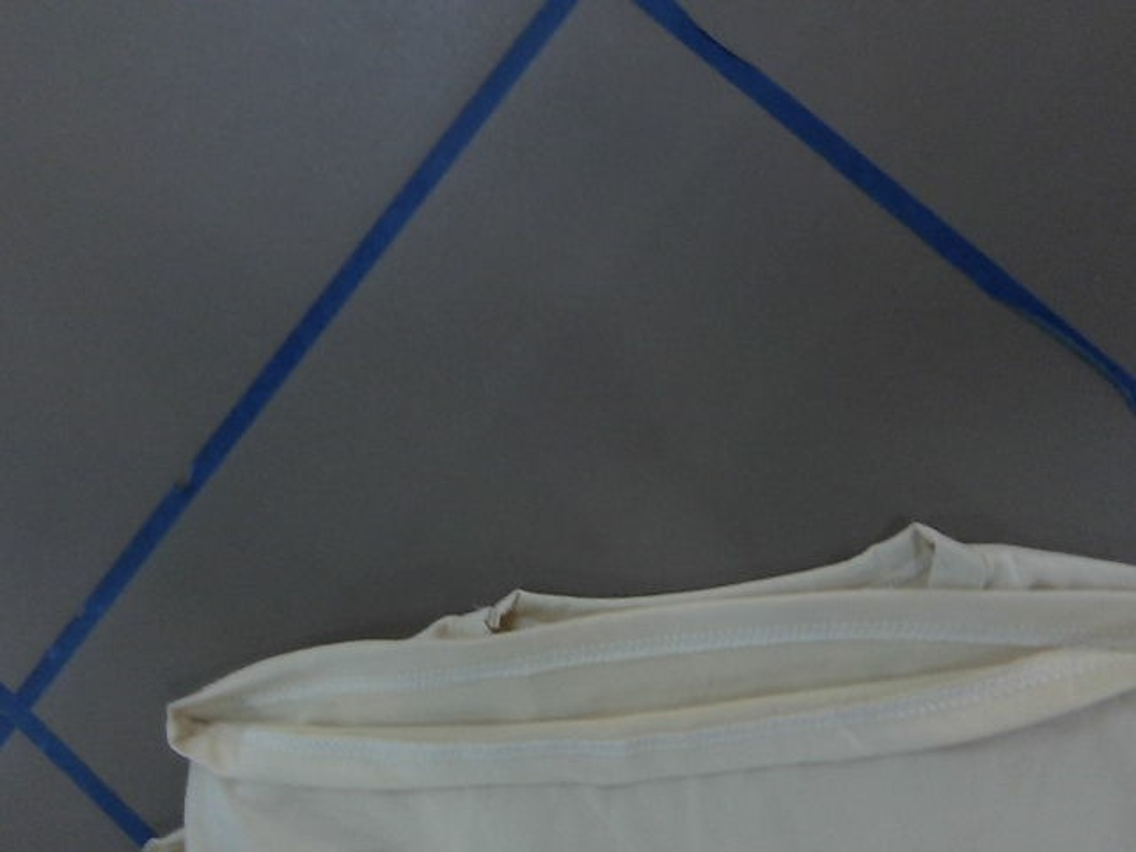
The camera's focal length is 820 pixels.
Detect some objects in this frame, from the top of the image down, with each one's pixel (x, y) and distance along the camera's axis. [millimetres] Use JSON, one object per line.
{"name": "blue tape strip", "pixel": [544, 25], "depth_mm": 314}
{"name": "blue tape strip", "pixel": [760, 87], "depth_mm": 303}
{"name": "cream fabric shirt", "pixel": [923, 689], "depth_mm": 299}
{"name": "blue tape strip", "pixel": [13, 710], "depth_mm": 353}

